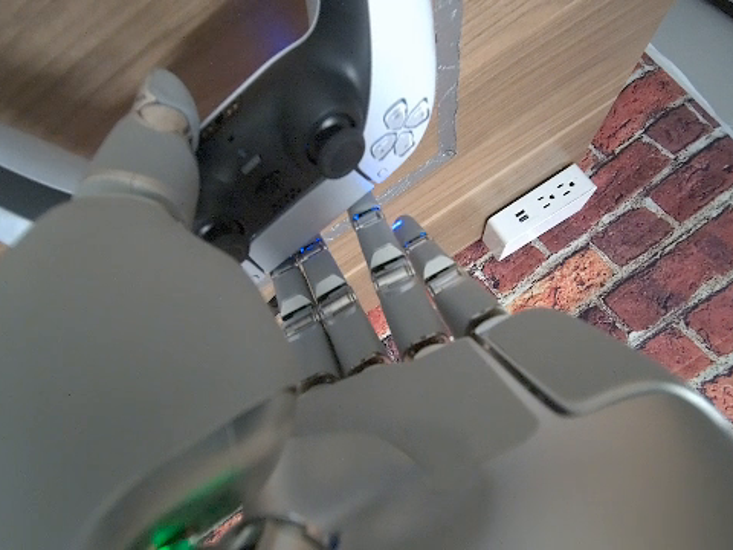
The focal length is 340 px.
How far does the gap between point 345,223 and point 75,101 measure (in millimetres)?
213

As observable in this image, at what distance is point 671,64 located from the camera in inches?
21.73

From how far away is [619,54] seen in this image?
332mm

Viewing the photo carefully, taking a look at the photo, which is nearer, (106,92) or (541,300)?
(106,92)

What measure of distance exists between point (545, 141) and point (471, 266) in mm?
211

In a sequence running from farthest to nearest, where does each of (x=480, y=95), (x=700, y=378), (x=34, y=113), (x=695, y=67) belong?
(x=695, y=67) → (x=700, y=378) → (x=480, y=95) → (x=34, y=113)

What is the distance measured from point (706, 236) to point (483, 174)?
1.108 ft

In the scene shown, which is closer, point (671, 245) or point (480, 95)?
point (480, 95)

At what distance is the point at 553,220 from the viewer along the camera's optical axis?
49.8cm

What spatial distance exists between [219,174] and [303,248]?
0.043 m

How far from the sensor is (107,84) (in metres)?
0.138

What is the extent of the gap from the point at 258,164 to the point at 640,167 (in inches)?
24.02

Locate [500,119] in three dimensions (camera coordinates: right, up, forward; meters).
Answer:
(0.117, 0.126, 0.313)

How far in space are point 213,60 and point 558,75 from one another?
28.6 cm

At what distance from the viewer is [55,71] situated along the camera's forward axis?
12.6 centimetres

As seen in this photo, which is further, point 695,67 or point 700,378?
point 695,67

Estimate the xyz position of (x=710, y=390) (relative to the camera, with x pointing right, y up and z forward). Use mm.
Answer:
(421, -131, 440)

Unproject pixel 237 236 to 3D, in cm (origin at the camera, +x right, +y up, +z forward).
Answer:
(-4.6, 1.3, 11.9)

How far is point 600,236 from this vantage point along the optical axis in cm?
52.3

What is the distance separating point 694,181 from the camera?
0.498 m

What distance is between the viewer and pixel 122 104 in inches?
5.77

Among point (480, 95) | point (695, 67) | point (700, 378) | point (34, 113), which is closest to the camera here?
point (34, 113)

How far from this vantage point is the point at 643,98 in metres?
0.541
